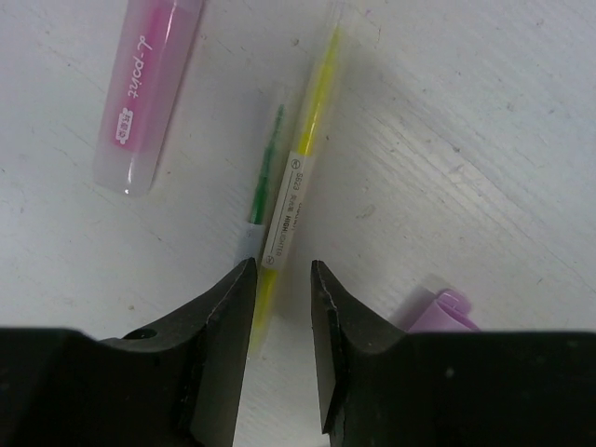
* **range to pixel (296, 300):** 16.2cm
* **camera-to-pixel (61, 143) distance:** 15.2cm
* **proximity winner pixel (512, 92) vs pixel (425, 303):** pixel (512, 92)
* **depth reading for pixel (150, 164):** 14.3cm
* **pixel (20, 37) depth:** 14.1cm
* **pixel (491, 153) z distance from camera:** 13.5cm
